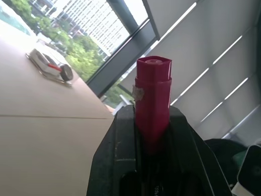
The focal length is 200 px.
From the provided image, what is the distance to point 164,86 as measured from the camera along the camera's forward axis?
66mm

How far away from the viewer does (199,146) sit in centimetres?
6.5

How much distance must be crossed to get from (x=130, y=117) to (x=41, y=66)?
47.5 centimetres

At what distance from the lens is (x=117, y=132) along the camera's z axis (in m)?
0.071

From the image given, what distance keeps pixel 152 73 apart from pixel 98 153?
0.105 ft

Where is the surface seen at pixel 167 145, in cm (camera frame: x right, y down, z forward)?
(1.3, 1.6, 6.7)

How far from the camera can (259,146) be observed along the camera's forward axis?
165mm

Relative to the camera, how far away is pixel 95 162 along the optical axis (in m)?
0.063

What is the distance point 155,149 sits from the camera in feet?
0.231

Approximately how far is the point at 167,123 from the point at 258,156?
13.2 centimetres

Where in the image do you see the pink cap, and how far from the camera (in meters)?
[152, 95], 0.066 meters

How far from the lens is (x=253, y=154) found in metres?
0.167

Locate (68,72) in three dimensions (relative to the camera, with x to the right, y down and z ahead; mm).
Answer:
(-179, -75, 581)

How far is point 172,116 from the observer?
7.7 cm
